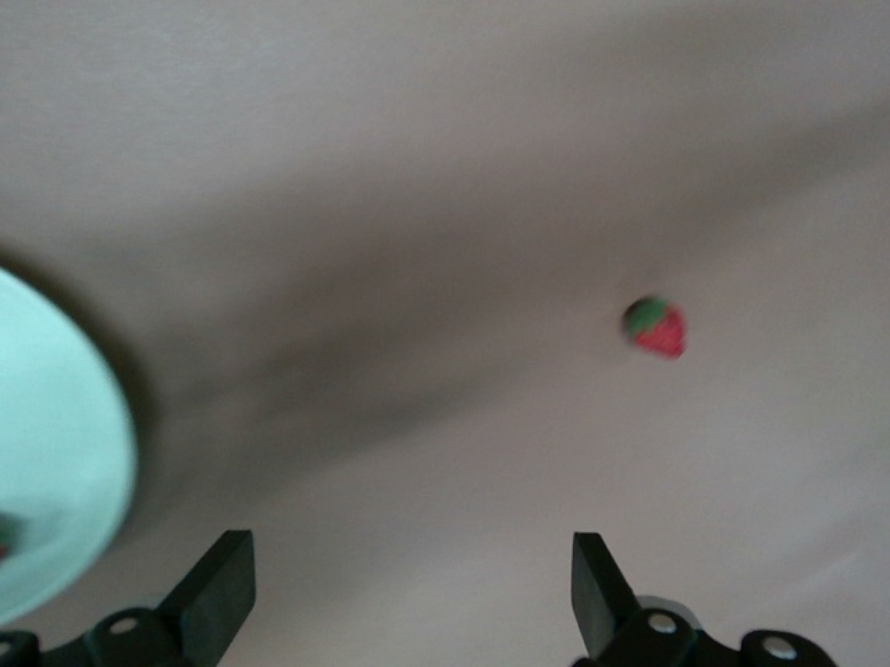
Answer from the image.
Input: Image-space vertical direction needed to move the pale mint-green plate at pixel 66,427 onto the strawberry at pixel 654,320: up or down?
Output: Up.
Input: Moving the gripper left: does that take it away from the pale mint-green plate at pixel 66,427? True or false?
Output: False.
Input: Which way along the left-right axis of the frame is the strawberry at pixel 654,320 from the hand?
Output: Right.
